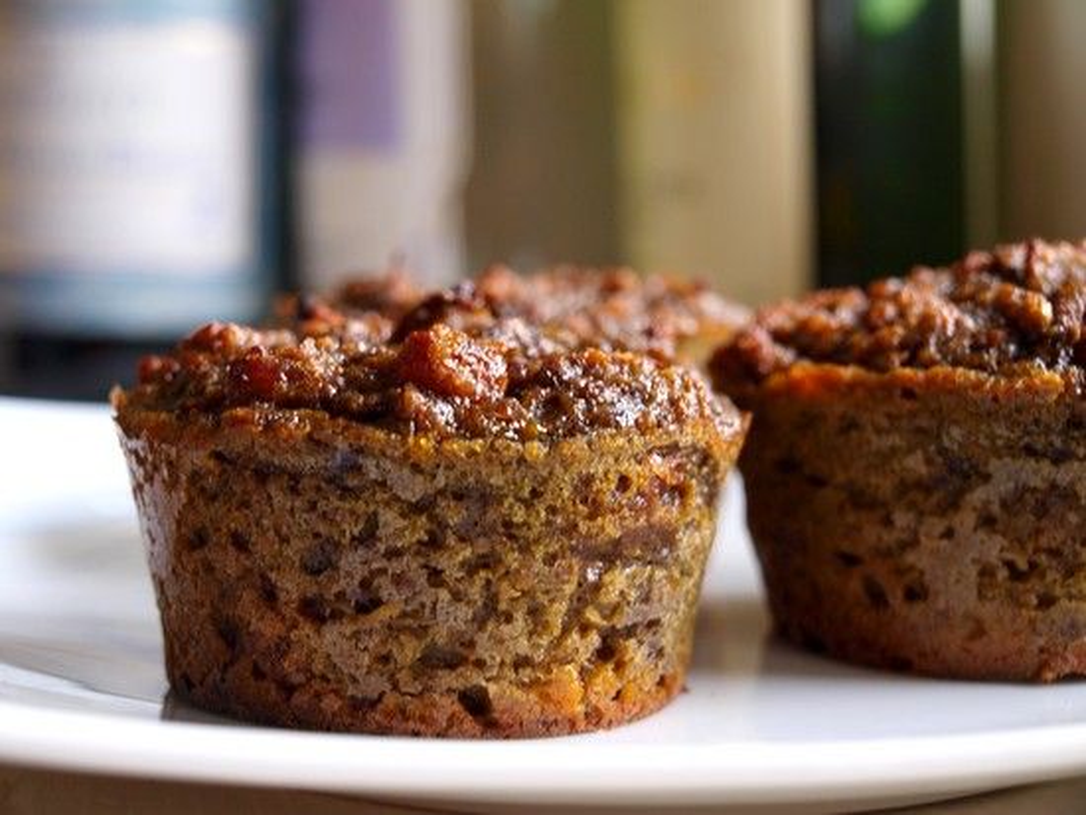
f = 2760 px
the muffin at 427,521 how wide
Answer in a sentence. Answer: My estimate is 65 mm.
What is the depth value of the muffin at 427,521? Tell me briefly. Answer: Maybe 308 mm.
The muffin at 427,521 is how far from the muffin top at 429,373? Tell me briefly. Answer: 17 mm
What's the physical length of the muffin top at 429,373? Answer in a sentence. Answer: It measures roughly 68 mm.
